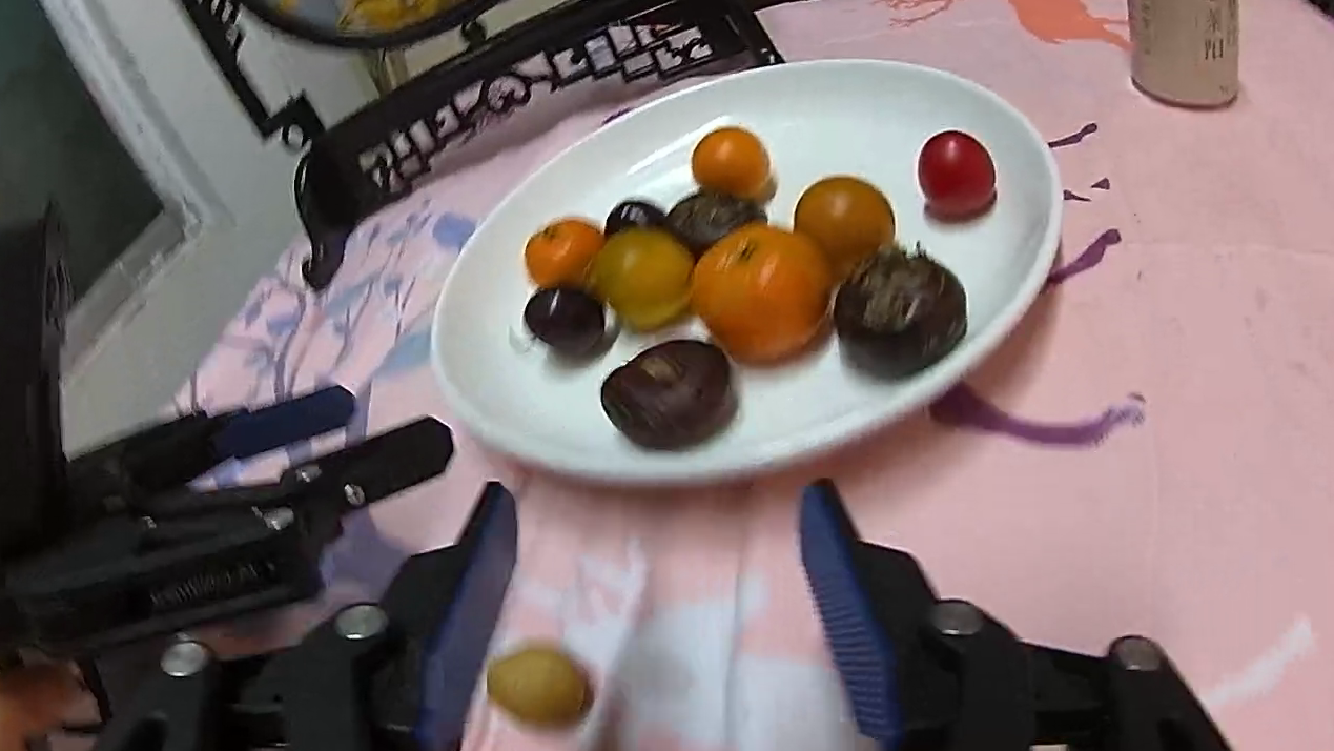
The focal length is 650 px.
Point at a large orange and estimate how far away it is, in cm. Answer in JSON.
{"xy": [762, 283], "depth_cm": 19.8}
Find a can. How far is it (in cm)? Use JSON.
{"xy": [1165, 21], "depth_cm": 21.1}
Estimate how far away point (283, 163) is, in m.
1.23
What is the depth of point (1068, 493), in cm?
14.5
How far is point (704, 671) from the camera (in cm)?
15.2
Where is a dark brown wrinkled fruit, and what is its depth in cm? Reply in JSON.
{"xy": [902, 311], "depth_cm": 17.4}
